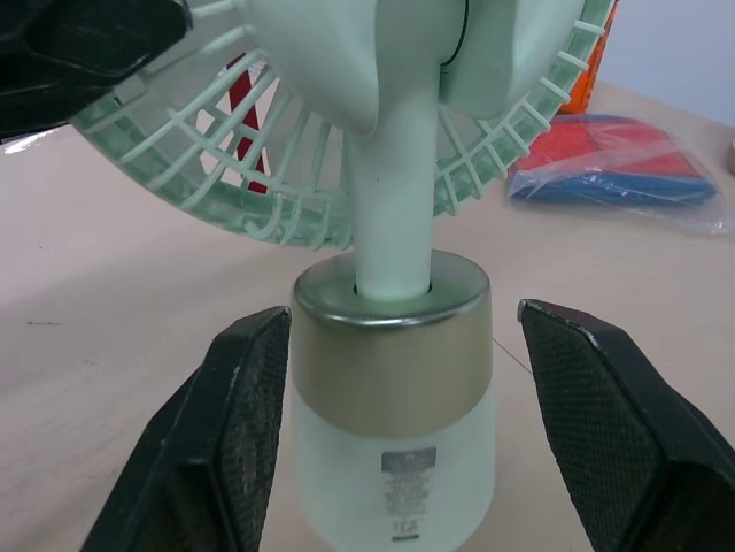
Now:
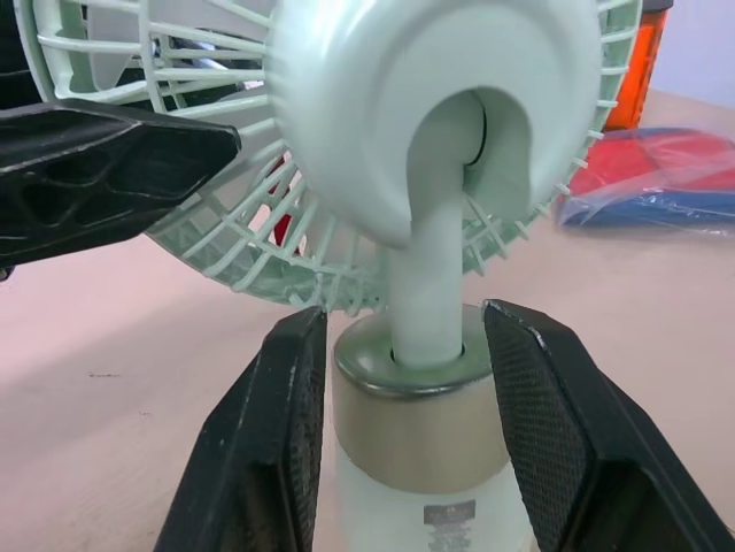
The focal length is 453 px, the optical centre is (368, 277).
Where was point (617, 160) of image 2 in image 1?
[564, 141]
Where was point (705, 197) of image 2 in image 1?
[639, 178]
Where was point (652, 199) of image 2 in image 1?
[593, 178]
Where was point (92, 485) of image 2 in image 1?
[29, 431]
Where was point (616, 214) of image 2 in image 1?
[560, 190]
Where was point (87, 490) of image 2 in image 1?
[24, 435]
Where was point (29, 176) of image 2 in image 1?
out of view
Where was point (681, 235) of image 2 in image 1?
[616, 213]
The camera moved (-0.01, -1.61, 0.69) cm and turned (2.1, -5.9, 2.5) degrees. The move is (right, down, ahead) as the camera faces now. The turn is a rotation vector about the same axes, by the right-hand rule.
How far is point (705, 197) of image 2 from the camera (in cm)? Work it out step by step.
In image 1: (639, 178)
Lens distortion: small
Corrected for the turn = (639, 178) rotated by (-2.1, 5.9, -2.5) degrees = (699, 175)
Disparity in y = 175 - 197 = -22 px
Pixels from centre = 175 - 277 = -102 px
Depth = (focal length × move down - pixels from centre × move ahead) / disparity = (453 × (-1.61) - (-102) × 0.69) / (-22) = (-729.33 - (-70.38)) / (-22) = -658.95 / (-22) = 30.0 cm
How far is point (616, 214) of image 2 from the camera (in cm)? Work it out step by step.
In image 1: (560, 190)
Lens distortion: small
Corrected for the turn = (560, 190) rotated by (-2.1, 5.9, -2.5) degrees = (612, 193)
Disparity in y = 193 - 214 = -21 px
Pixels from centre = 193 - 277 = -84 px
Depth = (focal length × move down - pixels from centre × move ahead) / disparity = (453 × (-1.61) - (-84) × 0.69) / (-21) = (-729.33 - (-57.96)) / (-21) = -671.37 / (-21) = 32.0 cm
